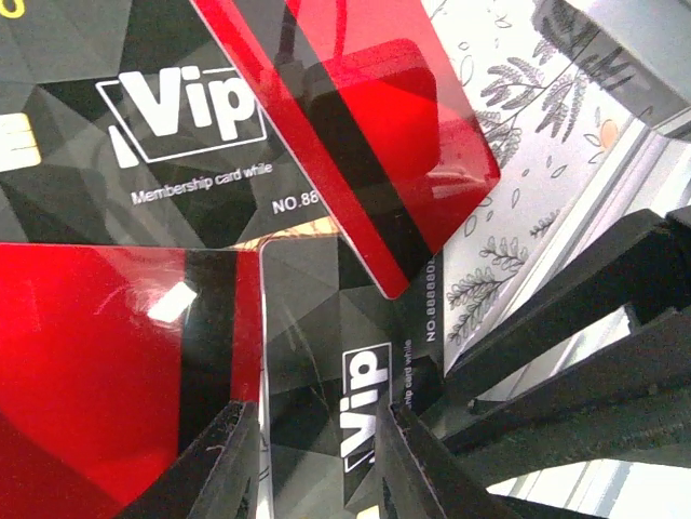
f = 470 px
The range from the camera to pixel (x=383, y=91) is 0.111 m.
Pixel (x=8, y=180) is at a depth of 0.069 m.
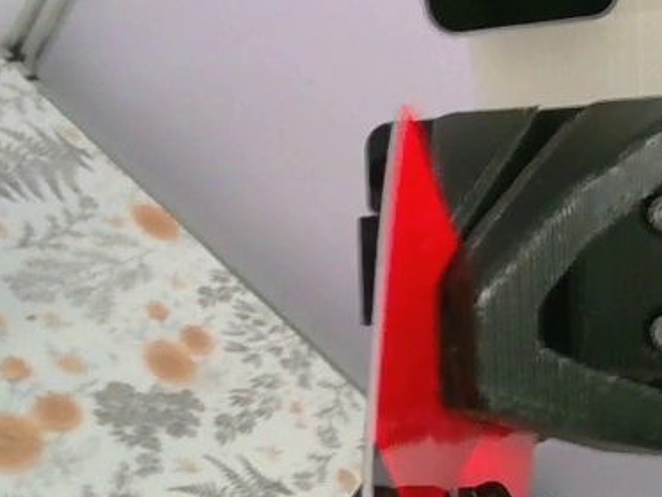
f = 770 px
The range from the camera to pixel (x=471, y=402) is 0.086 m.
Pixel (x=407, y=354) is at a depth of 0.081 m.
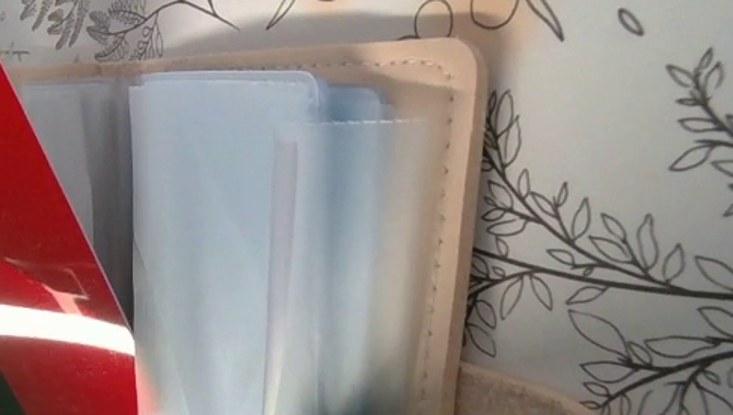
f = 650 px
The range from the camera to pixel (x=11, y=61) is 0.199 m.
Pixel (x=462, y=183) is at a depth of 0.081 m.
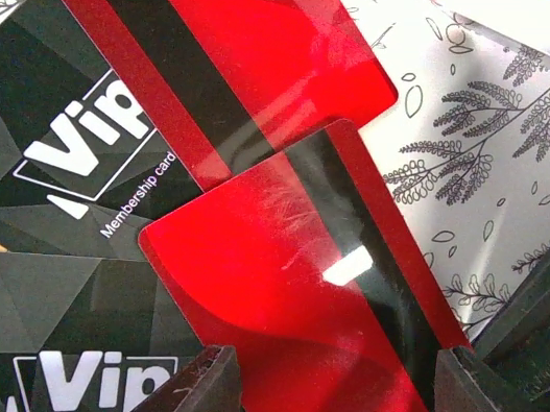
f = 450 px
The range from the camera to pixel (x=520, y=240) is 0.120 m.
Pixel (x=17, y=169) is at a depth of 0.095 m.
